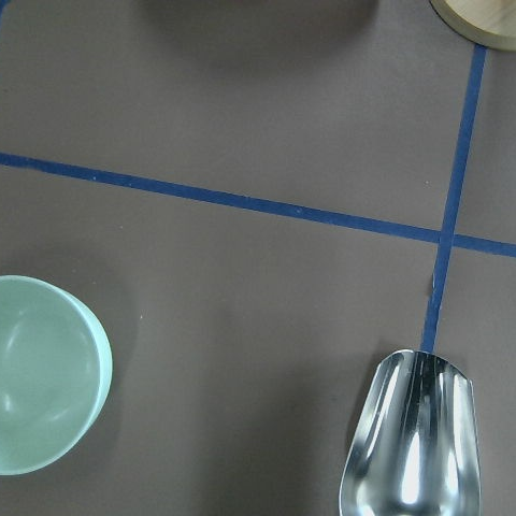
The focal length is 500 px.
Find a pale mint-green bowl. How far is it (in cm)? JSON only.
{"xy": [47, 354], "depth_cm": 39.7}
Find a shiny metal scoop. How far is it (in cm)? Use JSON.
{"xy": [413, 462], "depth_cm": 35.3}
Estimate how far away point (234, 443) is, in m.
0.388
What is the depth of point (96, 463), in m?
0.392
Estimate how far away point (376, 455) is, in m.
0.353
